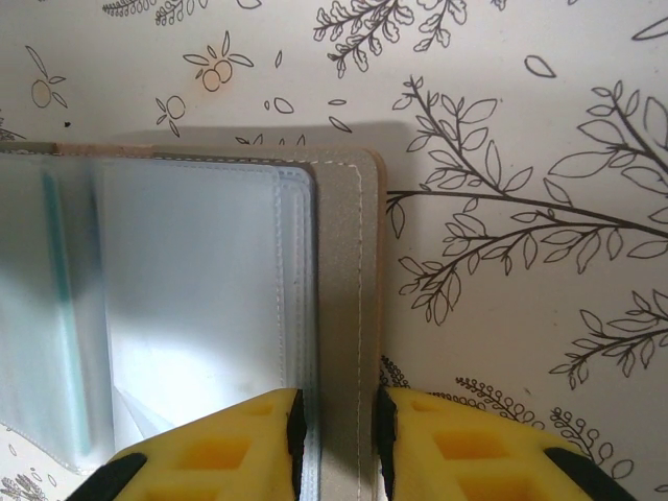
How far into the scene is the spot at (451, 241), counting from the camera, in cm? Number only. 8.0
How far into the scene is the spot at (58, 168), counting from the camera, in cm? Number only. 10.6
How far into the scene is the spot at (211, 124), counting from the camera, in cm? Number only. 9.7
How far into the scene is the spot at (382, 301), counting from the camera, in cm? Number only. 8.7
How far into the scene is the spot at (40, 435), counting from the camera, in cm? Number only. 13.8
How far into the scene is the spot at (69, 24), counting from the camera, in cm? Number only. 10.9
